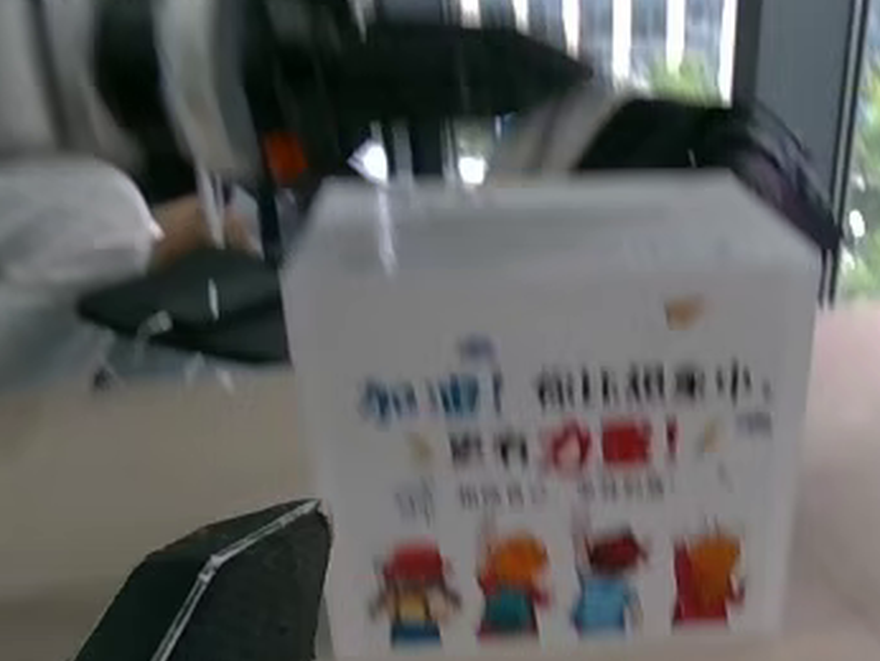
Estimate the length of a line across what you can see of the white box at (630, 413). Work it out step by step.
True size ≈ 15.6 cm
Edges: (307, 423), (805, 408)
Size in the image = √((805 − 307)² + (423 − 408)²) = 498 px
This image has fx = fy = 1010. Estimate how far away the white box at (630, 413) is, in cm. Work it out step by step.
Depth = focal length × true size / size in the image = 1010 × 15.6 / 498 = 31.6 cm
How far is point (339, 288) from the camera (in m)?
0.294
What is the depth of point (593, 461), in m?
0.321
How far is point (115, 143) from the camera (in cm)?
31.6
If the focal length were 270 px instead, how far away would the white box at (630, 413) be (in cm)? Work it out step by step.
Depth = focal length × true size / size in the image = 270 × 15.6 / 498 = 8.5 cm
